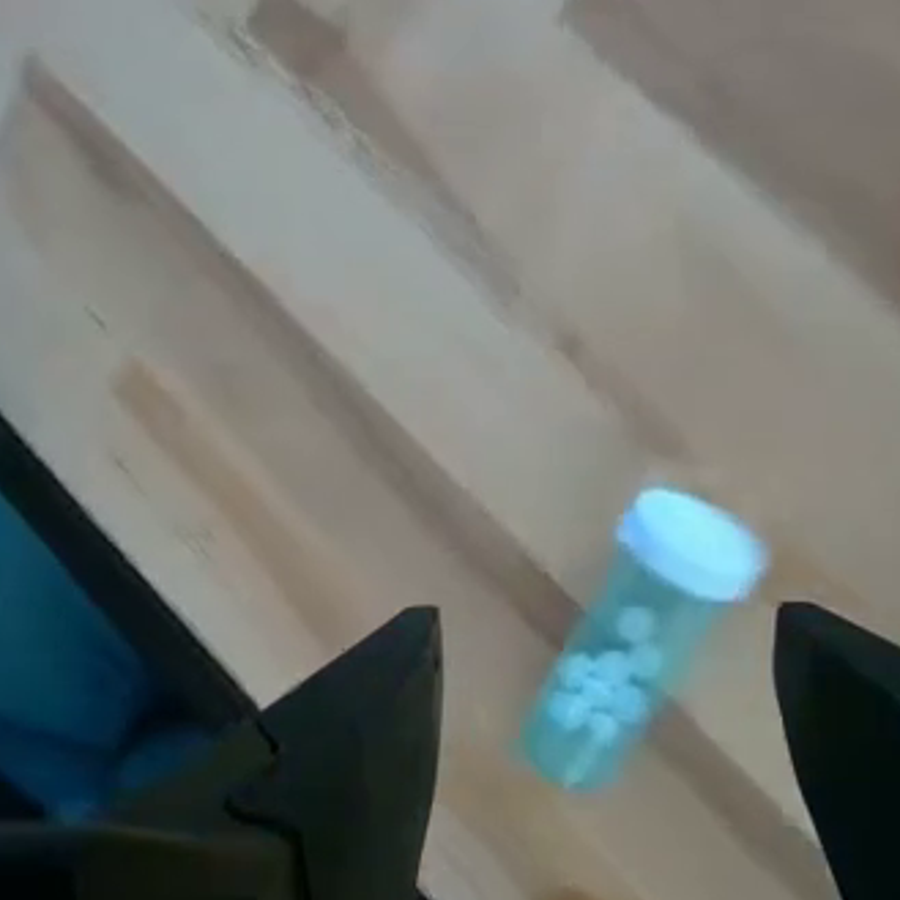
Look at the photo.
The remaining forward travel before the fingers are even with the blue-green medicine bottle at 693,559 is 57 mm.
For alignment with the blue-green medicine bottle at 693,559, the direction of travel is right.
